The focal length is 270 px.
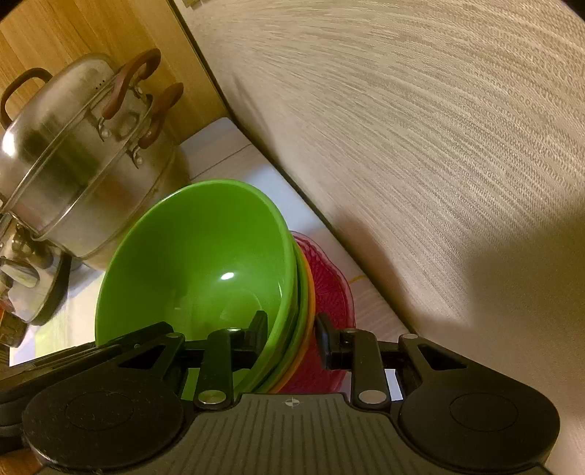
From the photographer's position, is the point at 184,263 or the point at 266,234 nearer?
the point at 266,234

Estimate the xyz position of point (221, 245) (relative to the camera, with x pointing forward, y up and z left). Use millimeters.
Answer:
(186, 5, 45)

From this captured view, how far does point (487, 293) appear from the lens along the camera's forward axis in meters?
0.101

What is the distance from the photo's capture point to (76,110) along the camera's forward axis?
20.3 cm

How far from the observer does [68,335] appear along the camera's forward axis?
14.06 inches

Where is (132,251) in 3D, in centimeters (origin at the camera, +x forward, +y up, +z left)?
(16.7, 0.1, 10.5)

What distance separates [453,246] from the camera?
113 millimetres

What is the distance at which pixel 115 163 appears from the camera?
0.867ft

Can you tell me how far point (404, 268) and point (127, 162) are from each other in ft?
1.041

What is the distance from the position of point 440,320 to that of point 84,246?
0.420m

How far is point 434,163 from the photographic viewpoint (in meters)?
0.093

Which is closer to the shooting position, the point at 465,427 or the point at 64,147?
the point at 465,427

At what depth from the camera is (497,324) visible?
4.00 inches

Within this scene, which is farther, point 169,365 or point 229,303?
point 229,303

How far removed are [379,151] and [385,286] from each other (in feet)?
0.516

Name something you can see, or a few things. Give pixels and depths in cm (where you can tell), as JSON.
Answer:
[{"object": "steel kettle", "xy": [21, 281]}, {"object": "green bowl", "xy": [197, 263], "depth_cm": 19.2}]

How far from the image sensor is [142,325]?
0.168m

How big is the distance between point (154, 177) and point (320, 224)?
0.223 meters
